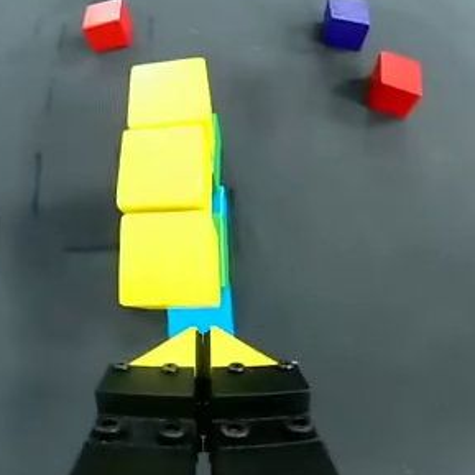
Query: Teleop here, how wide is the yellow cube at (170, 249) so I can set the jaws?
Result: For the yellow cube at (170, 249), the width is 3.2 cm.
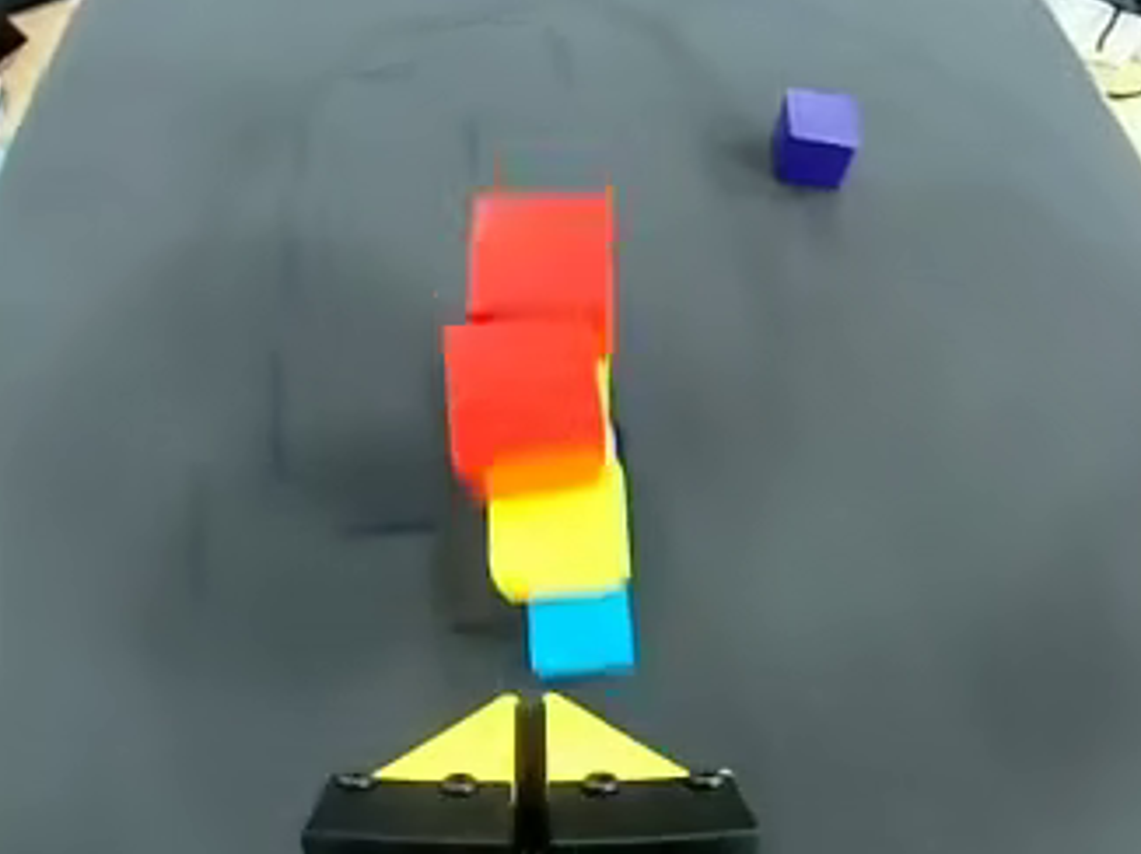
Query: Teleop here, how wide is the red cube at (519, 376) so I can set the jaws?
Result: For the red cube at (519, 376), the width is 3.1 cm.
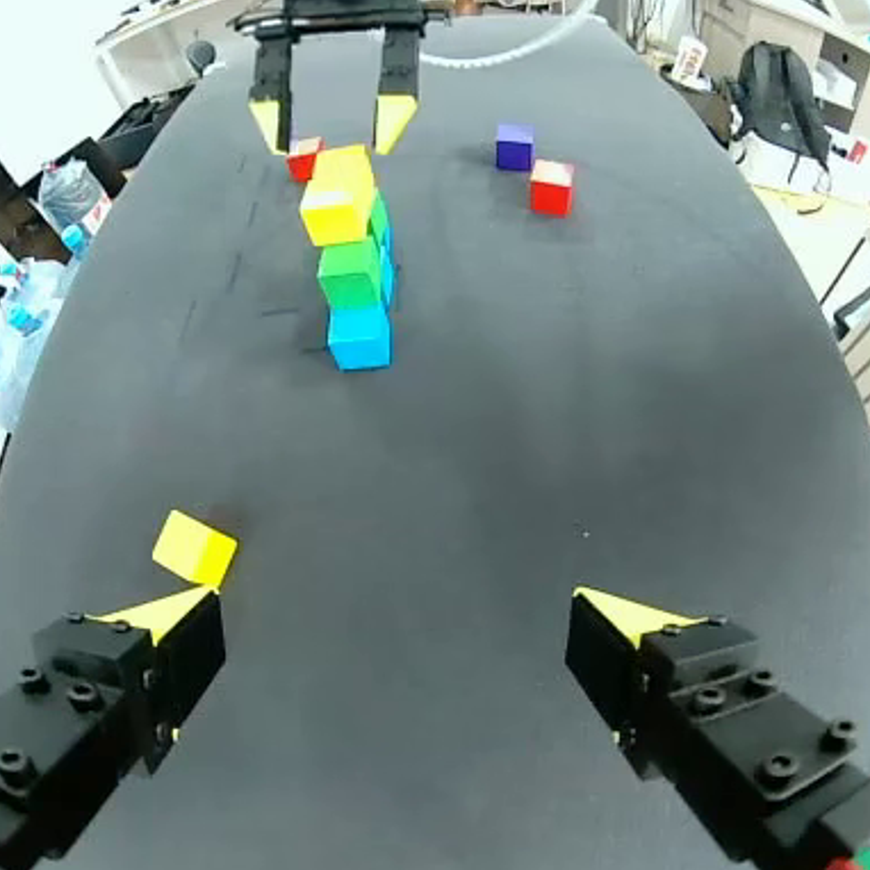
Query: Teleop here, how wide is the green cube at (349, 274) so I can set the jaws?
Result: For the green cube at (349, 274), the width is 3.3 cm.
